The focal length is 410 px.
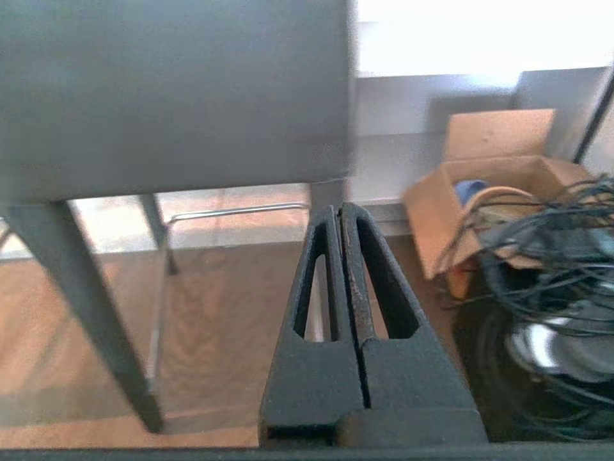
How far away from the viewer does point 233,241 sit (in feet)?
3.773

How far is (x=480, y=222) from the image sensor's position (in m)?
0.892

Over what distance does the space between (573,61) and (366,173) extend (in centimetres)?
54.5

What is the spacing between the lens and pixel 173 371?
2.843 feet

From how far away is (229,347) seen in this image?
90.4 centimetres

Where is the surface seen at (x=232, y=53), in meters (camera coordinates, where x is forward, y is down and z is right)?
(0.351, -0.150, -0.063)

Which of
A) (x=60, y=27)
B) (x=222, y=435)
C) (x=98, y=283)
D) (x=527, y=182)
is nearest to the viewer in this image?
(x=60, y=27)

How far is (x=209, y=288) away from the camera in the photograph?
1032mm

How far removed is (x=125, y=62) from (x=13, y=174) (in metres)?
0.174

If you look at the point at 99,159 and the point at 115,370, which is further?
the point at 115,370

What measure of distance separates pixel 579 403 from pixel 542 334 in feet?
0.305

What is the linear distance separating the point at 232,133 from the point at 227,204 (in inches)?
35.24

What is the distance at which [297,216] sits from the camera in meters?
1.207

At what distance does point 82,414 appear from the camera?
809mm

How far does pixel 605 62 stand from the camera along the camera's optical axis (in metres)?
0.847

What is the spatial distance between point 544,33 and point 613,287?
2.171 ft

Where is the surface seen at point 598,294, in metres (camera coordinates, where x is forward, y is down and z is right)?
(0.568, 0.089, 0.409)

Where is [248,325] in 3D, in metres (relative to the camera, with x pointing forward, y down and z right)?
(0.945, 0.217, -0.132)

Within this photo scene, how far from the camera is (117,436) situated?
0.774m

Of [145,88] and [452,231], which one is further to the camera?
[452,231]

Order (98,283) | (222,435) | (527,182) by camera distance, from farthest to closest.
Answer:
1. (527,182)
2. (222,435)
3. (98,283)

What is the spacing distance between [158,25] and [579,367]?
61.2cm

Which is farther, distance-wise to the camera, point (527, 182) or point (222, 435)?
point (527, 182)
